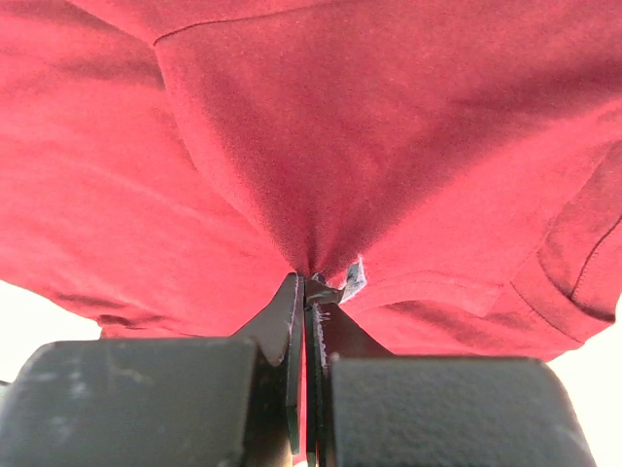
how far behind the spot at pixel <5, 132>, depth-wise, is the spot at pixel <600, 417>? Give it in centimeters. Answer in JSON.
Answer:
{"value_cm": 7.0}
The spot at pixel <458, 102> closer than the spot at pixel <130, 151>? Answer in JSON.
Answer:
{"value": true}
How far is the spot at pixel <501, 188> away from the spot at pixel <600, 417>? Give it in centimeters. Answer in JSON.
Answer:
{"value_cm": 21.2}
Tell me the distance between the camera and the spot at pixel <316, 65>. Give it in centimeters. Answer in JSON.
Answer:
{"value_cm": 16.1}
Need depth of the spot at pixel <504, 160> from the camera. Give it in centimeters. Answer in JSON.
Answer:
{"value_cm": 17.3}
how far away is the spot at pixel <501, 188> from the camera in this shot
Give it in centimeters. Answer in JSON.
Answer:
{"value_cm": 18.4}
